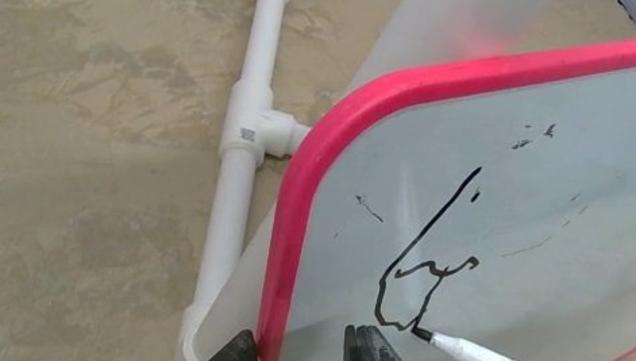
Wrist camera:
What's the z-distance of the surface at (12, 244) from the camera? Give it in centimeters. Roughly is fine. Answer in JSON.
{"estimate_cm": 36}

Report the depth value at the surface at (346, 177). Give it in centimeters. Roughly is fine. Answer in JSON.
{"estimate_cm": 12}

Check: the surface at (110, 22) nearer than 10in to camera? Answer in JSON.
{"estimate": false}

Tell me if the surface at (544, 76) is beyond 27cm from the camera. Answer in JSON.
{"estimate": false}

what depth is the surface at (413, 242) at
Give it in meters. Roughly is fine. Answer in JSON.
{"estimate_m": 0.15}

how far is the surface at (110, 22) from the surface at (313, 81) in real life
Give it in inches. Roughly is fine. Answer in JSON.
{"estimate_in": 7}

